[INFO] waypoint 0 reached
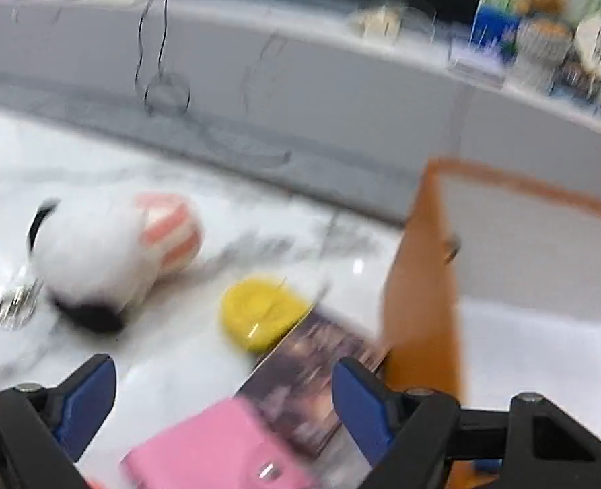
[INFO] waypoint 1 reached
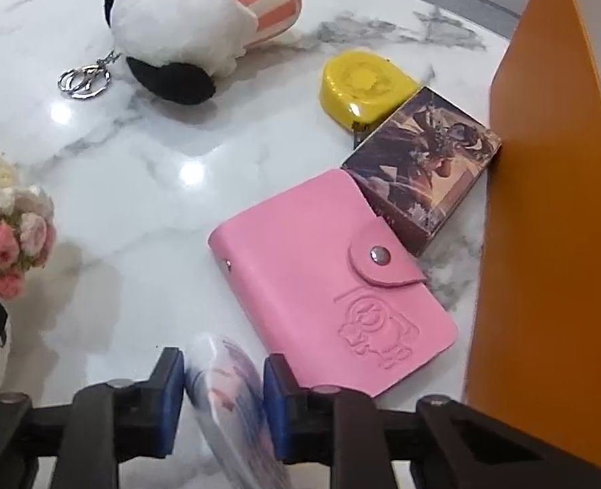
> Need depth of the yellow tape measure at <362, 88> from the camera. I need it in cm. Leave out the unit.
28.2
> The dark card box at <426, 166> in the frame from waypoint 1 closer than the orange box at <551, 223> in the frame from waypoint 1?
No
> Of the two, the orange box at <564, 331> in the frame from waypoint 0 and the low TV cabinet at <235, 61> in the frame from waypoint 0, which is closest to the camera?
orange box
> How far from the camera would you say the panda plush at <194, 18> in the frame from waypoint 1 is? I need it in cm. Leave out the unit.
24.8
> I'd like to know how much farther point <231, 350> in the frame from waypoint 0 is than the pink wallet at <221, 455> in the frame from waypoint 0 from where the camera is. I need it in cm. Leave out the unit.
7.9
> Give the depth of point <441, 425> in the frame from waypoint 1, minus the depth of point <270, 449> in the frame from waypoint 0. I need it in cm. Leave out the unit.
-16.7
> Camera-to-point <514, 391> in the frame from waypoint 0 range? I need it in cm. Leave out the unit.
32.7
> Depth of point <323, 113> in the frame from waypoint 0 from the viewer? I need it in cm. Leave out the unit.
128.6
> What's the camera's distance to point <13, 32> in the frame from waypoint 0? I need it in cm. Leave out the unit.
136.6
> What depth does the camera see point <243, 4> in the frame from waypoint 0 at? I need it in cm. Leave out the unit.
133.7
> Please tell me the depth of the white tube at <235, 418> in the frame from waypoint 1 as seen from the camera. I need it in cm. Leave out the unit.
12.1
